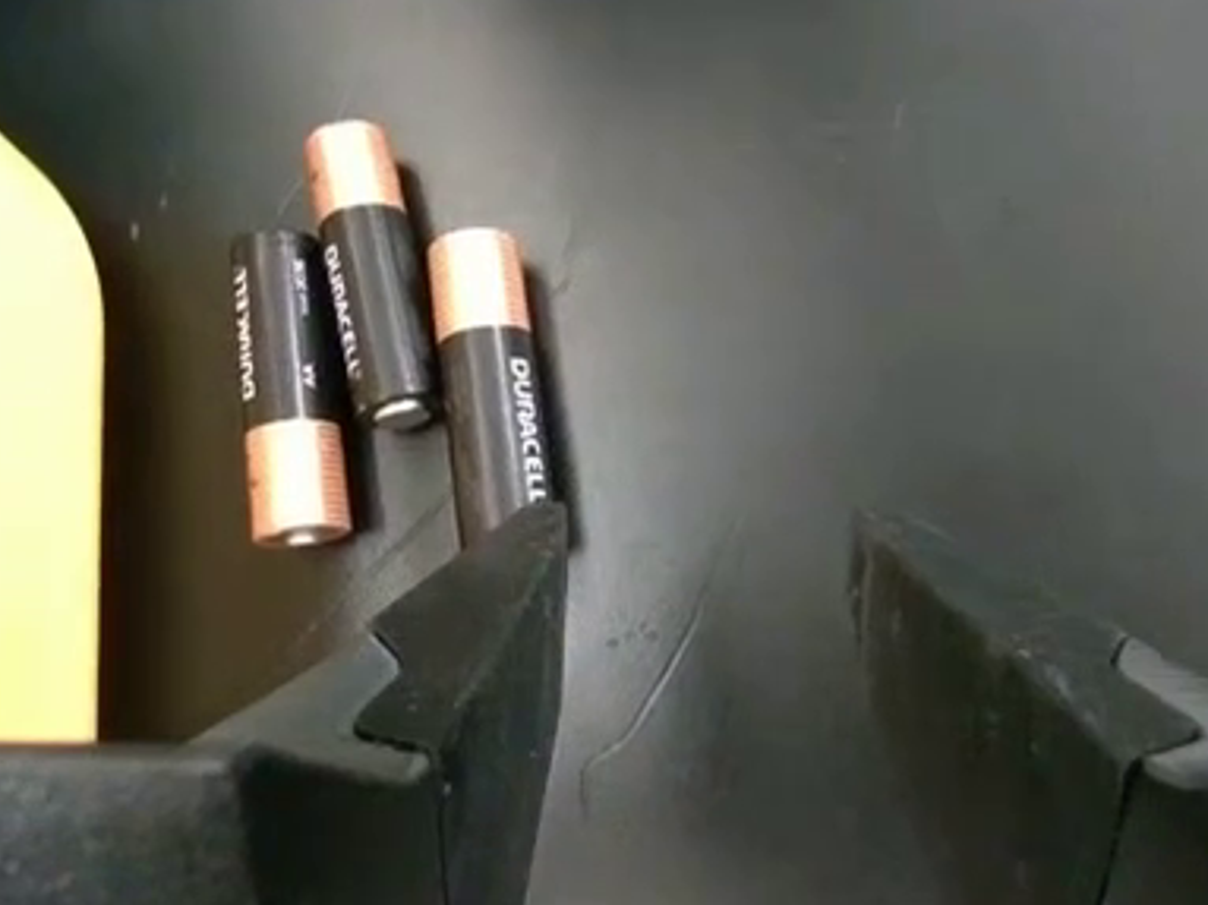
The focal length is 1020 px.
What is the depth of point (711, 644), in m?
0.150
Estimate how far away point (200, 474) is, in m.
0.169
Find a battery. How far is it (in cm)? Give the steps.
Pixel: (301, 512)
Endpoints: (277, 231), (301, 542)
Span in the image = √((301 - 277)² + (542 - 231)²) = 312 px
Real span ≈ 4.8 cm
Distance from the camera = focal length × real span / span in the image = 1020 × 4.8 / 312 = 15.7 cm
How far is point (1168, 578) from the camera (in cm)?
14.1
